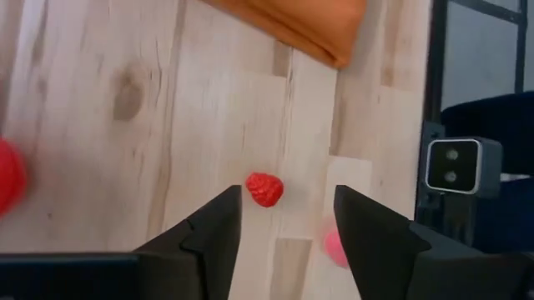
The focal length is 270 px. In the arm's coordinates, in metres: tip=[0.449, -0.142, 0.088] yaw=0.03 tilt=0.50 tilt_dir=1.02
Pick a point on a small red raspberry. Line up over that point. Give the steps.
Small red raspberry: pixel (264, 189)
Where the gripper would land: (248, 186)
Offset right in the image ≈ 0.010 m
Offset up in the image ≈ -0.002 m
Image right, in the arm's axes = (cos(yaw), sin(yaw)) = (cos(0.03), sin(0.03)) = (1.000, 0.030)
Image up, in the arm's axes = (-sin(yaw), cos(yaw)) = (-0.030, 1.000)
Move = offset right * image right + offset up * image up = 0.010 * (1.000, 0.030) + (-0.002) * (-0.030, 1.000) = (0.010, -0.002) m
Goal = tip + move = (0.449, -0.142) + (0.010, -0.002) = (0.459, -0.144) m
Distance to move = sqrt(0.010^2 + (-0.002)^2) = 0.010 m
Lined up before moving (within 0.02 m)? 0.010 < 0.02, so yes
